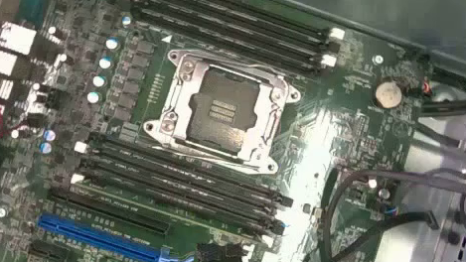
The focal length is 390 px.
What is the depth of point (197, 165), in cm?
30.0
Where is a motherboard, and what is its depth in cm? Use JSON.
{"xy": [189, 110], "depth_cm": 30.2}
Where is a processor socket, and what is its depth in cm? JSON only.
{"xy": [223, 110], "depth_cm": 30.1}
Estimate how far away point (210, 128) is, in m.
0.30
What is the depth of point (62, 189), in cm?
29.8
